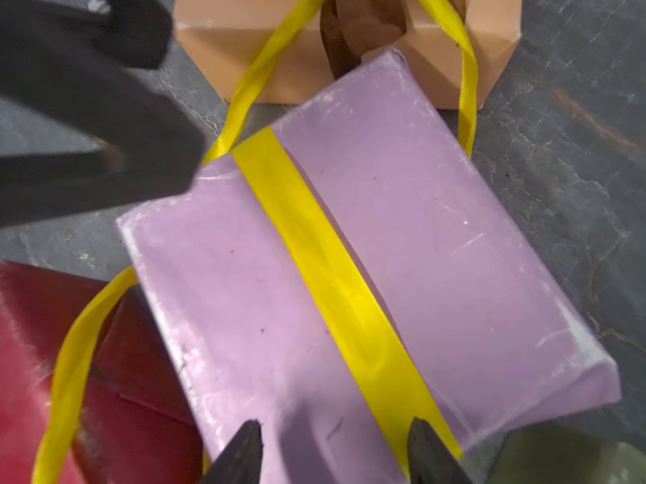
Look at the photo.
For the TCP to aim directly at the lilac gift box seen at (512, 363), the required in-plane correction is 0.056 metres to the right and 0.018 metres up.
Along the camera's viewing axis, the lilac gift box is 0.097 metres out.
